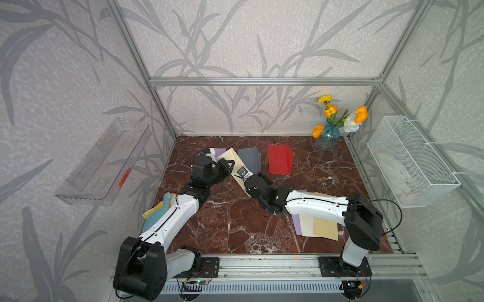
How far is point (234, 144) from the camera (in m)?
1.191
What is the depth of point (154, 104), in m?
1.040
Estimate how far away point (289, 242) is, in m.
0.817
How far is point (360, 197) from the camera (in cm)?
48.1
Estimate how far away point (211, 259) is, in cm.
76.5
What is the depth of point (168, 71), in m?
0.934
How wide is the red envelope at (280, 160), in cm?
14.7
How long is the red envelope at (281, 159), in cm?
21.2
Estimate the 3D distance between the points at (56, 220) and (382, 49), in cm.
138.5
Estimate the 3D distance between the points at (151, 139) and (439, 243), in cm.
136.0
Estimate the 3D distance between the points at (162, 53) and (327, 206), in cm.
95.2
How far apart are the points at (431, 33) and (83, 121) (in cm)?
130.2
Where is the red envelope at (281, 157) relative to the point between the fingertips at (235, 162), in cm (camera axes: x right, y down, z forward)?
24.8, -1.4, 29.8
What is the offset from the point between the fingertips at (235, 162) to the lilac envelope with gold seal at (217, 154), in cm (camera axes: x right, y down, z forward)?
-7.1, -3.8, -3.4
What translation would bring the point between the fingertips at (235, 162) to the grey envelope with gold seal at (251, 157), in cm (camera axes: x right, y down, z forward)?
6.6, -1.0, 29.5
